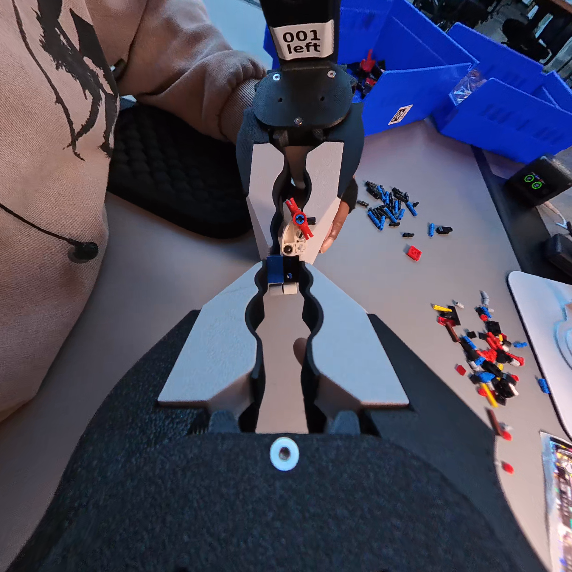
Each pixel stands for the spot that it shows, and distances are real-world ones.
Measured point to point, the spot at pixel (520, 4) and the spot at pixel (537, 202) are 510.3 cm apart.
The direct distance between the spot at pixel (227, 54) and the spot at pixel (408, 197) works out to 29.3 cm.
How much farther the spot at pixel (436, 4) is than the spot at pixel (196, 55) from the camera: 208.0 cm.
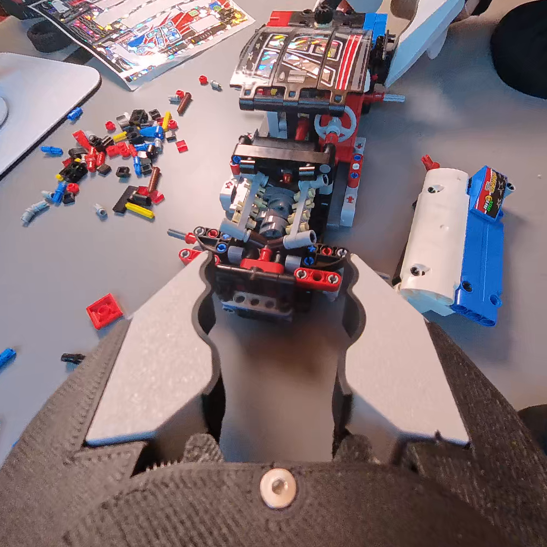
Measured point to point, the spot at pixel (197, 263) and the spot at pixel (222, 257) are 3.6 cm apart.
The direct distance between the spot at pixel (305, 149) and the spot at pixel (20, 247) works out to 20.5 cm.
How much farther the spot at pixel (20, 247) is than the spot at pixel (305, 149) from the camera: 4.9 cm.
